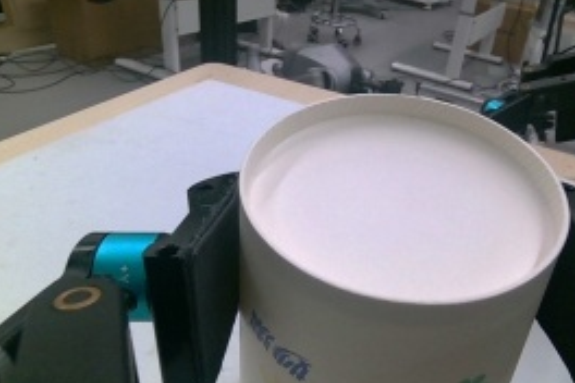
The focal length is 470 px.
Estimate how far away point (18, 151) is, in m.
0.419
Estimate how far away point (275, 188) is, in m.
0.087
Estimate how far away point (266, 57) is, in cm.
261.7
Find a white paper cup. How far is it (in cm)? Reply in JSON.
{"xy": [406, 209], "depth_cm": 8.6}
